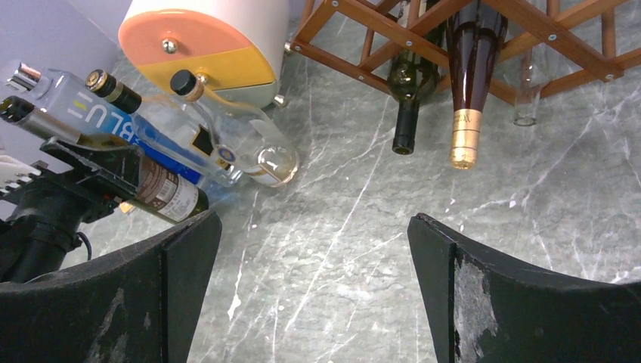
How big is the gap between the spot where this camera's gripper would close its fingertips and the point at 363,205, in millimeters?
370

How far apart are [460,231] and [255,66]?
38.5 cm

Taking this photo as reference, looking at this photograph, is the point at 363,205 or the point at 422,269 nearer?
the point at 422,269

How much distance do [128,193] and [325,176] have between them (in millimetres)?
287

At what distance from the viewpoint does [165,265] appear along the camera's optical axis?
101 millimetres

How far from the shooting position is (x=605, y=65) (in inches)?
14.79

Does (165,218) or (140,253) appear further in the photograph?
(165,218)

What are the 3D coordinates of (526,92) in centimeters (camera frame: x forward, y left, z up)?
(43.4, -26.7, 11.6)

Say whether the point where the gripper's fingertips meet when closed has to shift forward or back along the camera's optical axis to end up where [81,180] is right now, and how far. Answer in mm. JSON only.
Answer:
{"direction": "forward", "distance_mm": 197}

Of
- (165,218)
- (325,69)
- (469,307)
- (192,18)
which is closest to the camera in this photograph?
(469,307)

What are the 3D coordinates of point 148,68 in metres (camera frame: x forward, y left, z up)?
(0.521, 0.285, 0.178)

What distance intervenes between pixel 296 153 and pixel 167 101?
0.211m

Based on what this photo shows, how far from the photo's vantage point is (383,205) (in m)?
0.503

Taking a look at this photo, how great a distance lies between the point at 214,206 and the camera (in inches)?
23.55

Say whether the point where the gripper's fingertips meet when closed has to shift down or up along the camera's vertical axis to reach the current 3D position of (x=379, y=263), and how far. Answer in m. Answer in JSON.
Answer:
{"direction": "down", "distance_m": 0.103}

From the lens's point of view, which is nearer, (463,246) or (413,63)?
(463,246)

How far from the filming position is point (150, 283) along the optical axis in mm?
93

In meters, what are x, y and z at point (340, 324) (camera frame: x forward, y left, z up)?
(0.463, -0.020, -0.205)

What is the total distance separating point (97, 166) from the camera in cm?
35.2

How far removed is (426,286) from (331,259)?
1.262 ft

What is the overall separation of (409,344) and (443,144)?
29.2 cm

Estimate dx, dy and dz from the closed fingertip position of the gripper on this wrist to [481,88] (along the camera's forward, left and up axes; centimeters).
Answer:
(21.4, -17.8, 12.1)

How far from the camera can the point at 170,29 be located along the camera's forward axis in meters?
0.442

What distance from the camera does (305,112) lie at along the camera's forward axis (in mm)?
609

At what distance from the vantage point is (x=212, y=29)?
1.426ft

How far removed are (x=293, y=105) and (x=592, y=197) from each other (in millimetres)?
483

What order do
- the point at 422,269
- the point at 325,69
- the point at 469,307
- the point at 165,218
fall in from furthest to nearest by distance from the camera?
the point at 325,69, the point at 165,218, the point at 422,269, the point at 469,307
